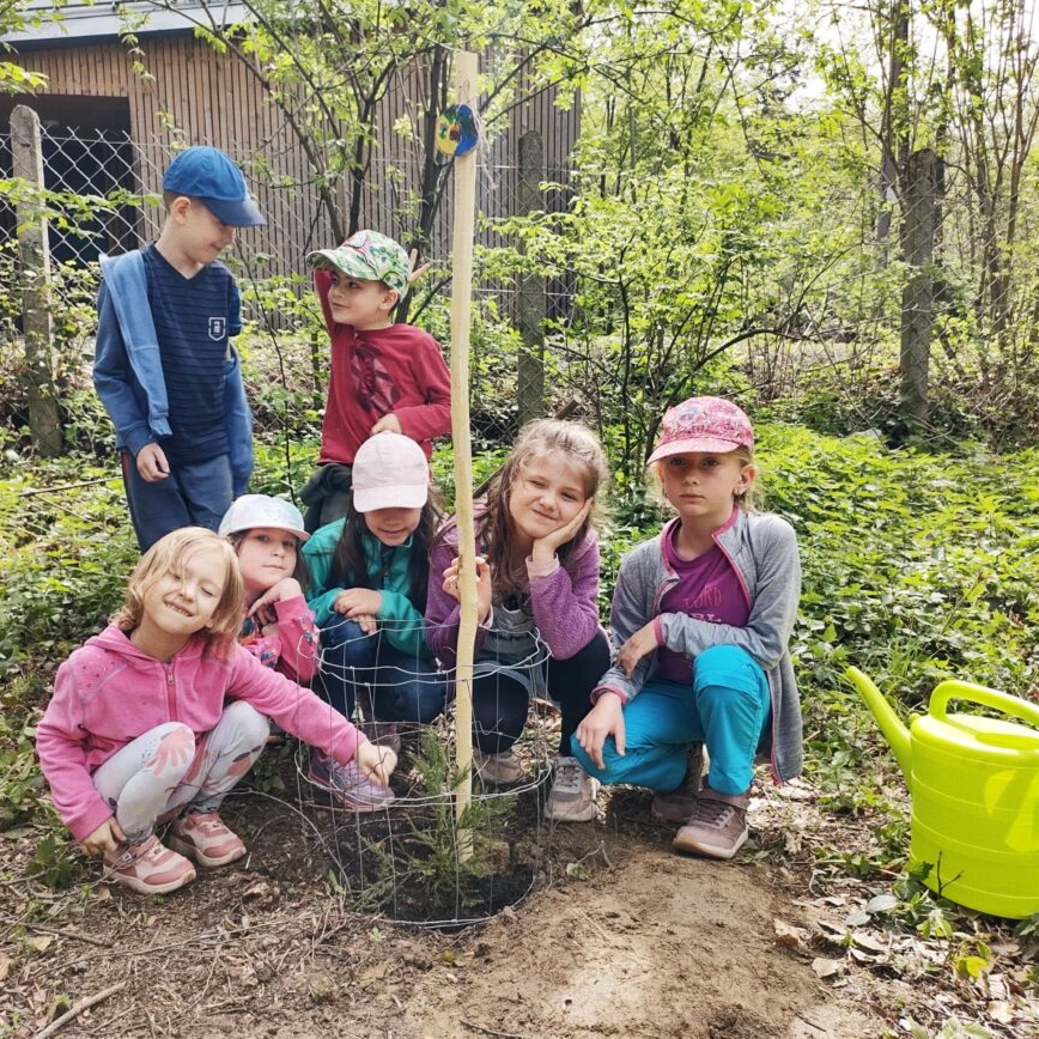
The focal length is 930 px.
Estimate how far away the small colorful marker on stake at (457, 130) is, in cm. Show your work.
Opposite edges: (457, 103), (457, 157)
True size ≈ 10.2 cm
Size in the image = 157 - 103 = 54 px
Depth = focal length * true size / size in the image = 930 * 10.2 / 54 = 175.7 cm
